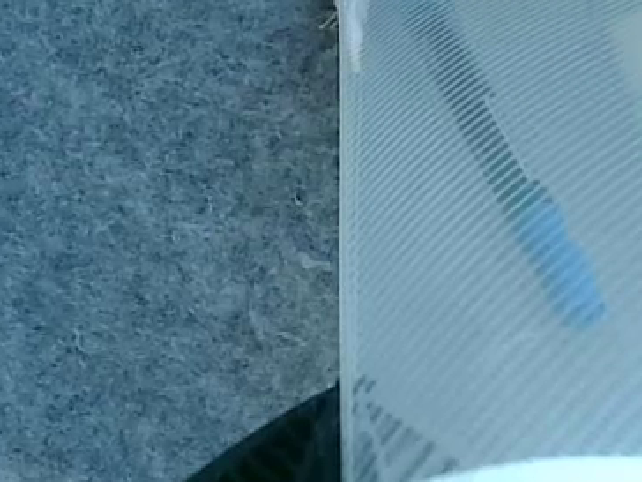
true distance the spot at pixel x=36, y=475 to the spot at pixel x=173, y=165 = 12 cm
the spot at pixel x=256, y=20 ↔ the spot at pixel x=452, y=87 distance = 9 cm
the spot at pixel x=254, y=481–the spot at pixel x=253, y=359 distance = 18 cm
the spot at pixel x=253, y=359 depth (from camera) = 29 cm
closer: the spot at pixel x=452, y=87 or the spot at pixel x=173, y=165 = the spot at pixel x=452, y=87
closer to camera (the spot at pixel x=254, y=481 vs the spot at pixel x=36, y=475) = the spot at pixel x=254, y=481
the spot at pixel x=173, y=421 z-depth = 29 cm
